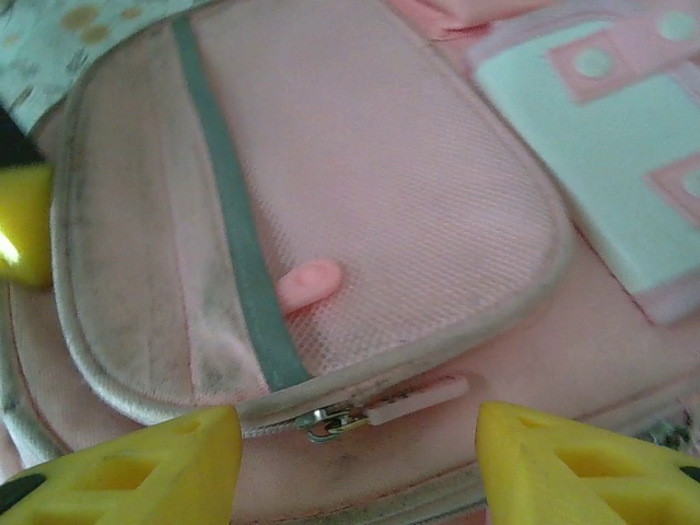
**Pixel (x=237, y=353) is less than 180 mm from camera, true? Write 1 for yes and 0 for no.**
1

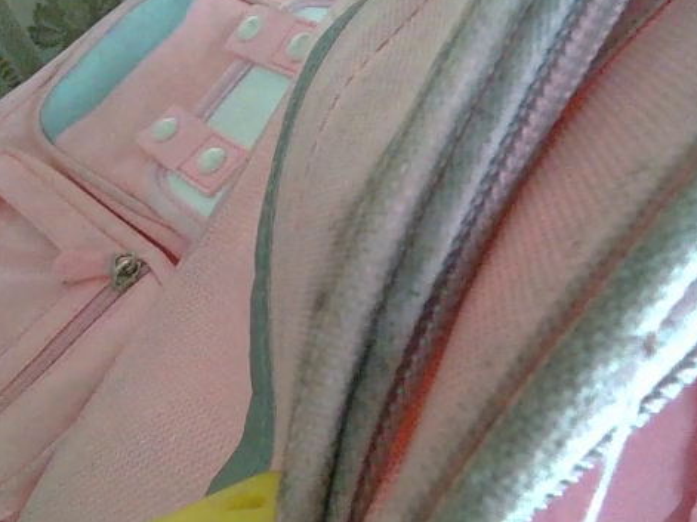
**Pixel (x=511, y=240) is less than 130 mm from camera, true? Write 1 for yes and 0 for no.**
1

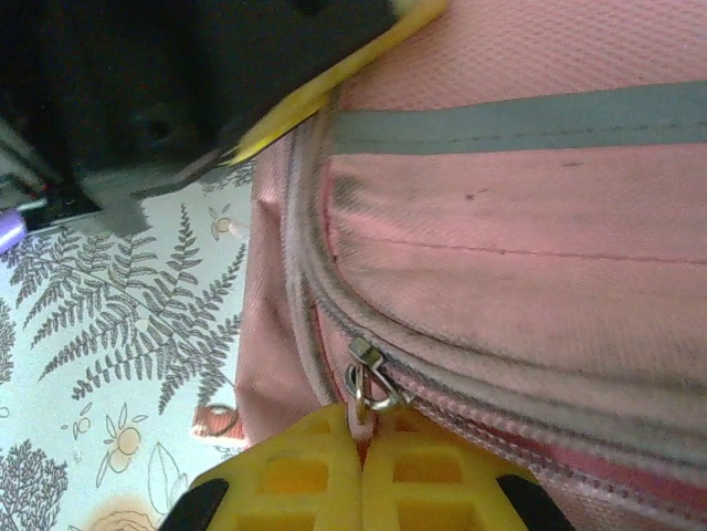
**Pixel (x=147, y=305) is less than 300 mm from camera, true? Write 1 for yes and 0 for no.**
1

